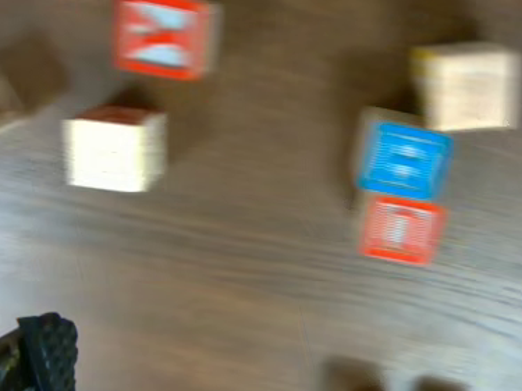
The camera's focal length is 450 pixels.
Which side of the ladybug-marked cube near (117, 135), left or right from the camera's view, is farther from the blue-lettered cube near (404, 155) for a hand to reach in? left
Relative to the blue-lettered cube near (404, 155), does the gripper go away from or toward it when sliding slightly right in the camera's view? toward
To tow the ladybug-marked cube near (117, 135) closer to the centre of the photo, which side of it should the rope be tied to, left or right? right
